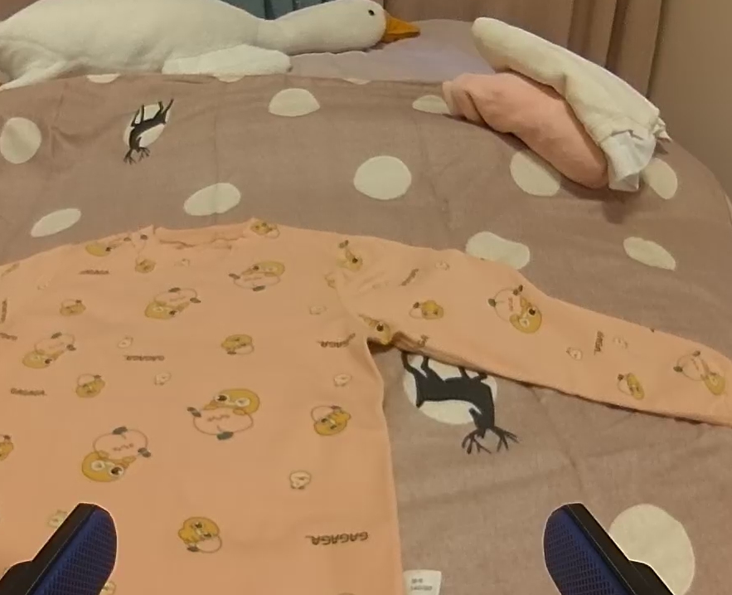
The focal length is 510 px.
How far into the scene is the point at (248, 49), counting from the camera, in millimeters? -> 821 mm from the camera.
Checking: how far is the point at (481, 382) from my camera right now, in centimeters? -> 35.9 cm.
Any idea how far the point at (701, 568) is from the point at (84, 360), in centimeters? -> My estimate is 47.0 cm.
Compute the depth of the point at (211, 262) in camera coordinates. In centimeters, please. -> Somewhere near 46.8 cm.
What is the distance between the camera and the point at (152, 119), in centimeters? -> Estimated at 63.1 cm.
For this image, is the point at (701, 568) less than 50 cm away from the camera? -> yes
